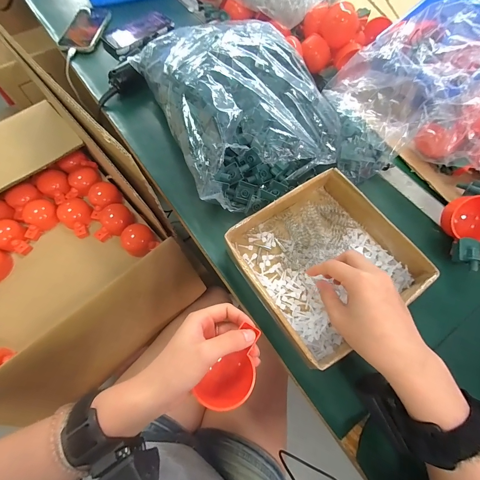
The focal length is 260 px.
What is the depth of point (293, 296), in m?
0.30
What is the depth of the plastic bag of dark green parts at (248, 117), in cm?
40.6
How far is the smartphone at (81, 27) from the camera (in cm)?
56.1
